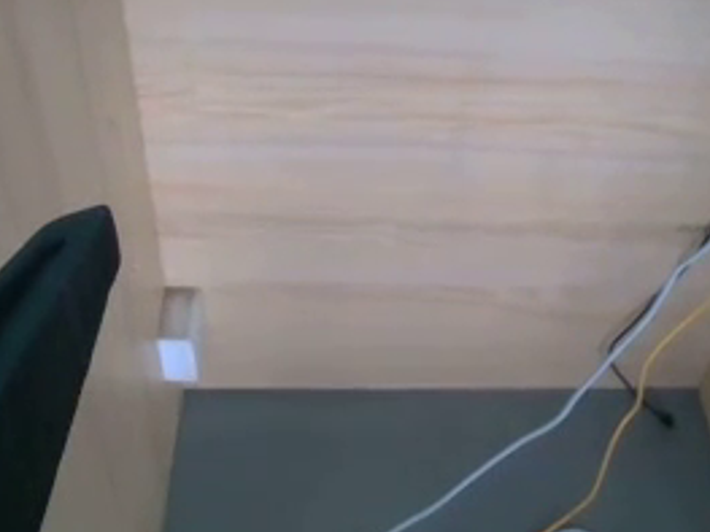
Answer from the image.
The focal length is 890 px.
what's the gap in depth from the point at (x=236, y=203) to the point at (x=668, y=314)
Report lengths in mm.
Answer:
Close to 155 millimeters.
Judging by depth only, is the point at (x=376, y=152) nearer to the viewer than the point at (x=606, y=527)?
Answer:
yep
Judging by depth only, is the point at (x=41, y=203) nearer to the viewer than the point at (x=473, y=244)?
Answer:
yep
What depth would a depth sensor at the camera report for the point at (x=17, y=17) in mm?
Answer:
518 millimeters, roughly.
Give me the direct distance from the point at (x=17, y=17) to the point at (x=473, y=244). Report lengths in mm.
Answer:
The distance is about 617 millimeters.
Distance from the point at (x=668, y=314) to the point at (x=606, y=527) in mm?
Answer:
approx 272 millimeters
